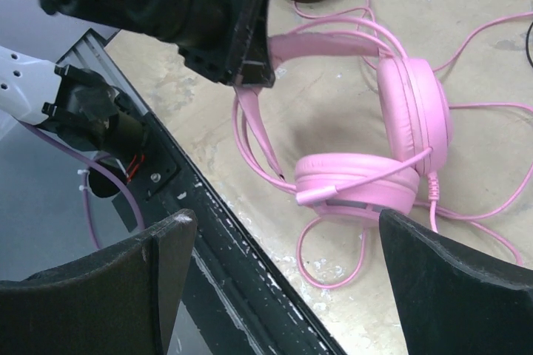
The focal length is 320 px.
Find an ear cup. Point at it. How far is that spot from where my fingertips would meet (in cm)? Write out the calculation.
Where the fingertips would meet: pixel (286, 215), depth ≈ 15.0 cm
Ear cup: pixel (414, 103), depth ≈ 23.7 cm
Forward = object depth − fingertip depth = 23.7 − 15.0 = 8.7 cm
Right of the fingertips ≈ 9.3 cm
Down from the fingertips ≈ -7.4 cm
Straight-line distance = √(forward² + right² + down²) = √(8.7² + 9.3² + (-7.4)²) = 14.7 cm
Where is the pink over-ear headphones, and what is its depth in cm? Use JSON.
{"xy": [350, 185], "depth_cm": 23.6}
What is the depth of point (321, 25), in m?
0.454
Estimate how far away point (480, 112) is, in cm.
35.6
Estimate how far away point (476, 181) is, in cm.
33.9
